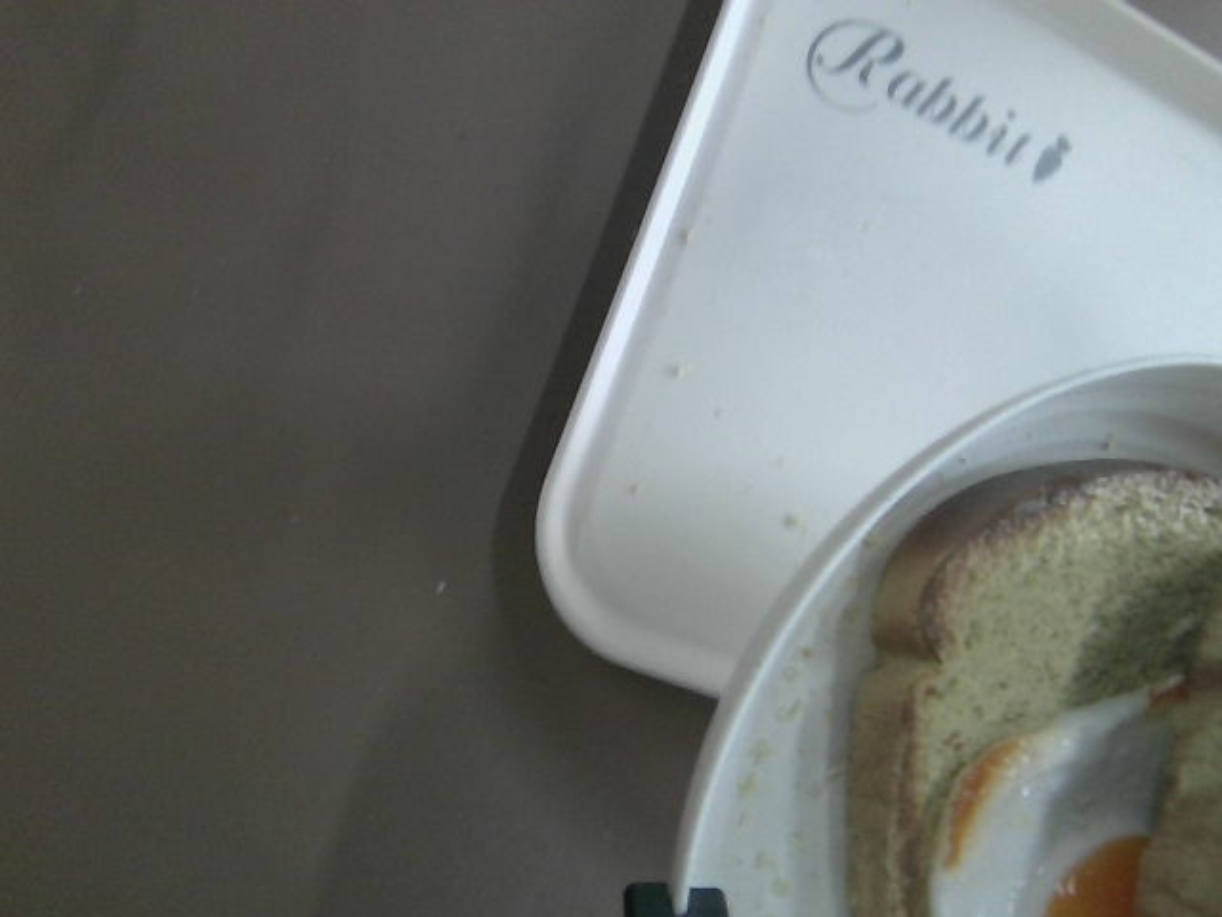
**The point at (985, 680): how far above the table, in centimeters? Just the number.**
9.3

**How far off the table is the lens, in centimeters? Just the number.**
22.6

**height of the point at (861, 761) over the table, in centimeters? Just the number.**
8.3

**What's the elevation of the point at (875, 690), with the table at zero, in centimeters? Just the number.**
8.4

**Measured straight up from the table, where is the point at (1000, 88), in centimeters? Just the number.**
0.0

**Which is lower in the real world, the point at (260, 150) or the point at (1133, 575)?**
point at (260, 150)

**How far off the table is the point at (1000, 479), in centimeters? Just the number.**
9.0

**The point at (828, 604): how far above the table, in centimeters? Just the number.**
8.4

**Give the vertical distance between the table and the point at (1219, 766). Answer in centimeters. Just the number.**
10.1

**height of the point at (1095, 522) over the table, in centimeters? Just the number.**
9.6

